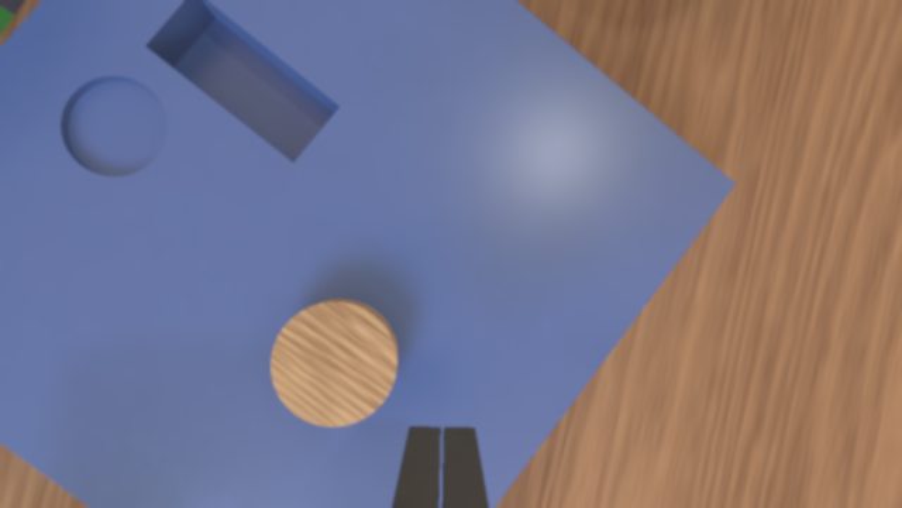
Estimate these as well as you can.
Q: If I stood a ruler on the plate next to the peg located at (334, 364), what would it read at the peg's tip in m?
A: 0.013
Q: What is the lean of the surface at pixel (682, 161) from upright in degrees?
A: 90
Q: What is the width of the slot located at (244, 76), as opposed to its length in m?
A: 0.023
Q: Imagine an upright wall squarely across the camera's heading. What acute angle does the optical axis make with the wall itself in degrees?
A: 5
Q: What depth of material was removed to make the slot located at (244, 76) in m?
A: 0.018
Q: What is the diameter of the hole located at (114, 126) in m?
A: 0.031
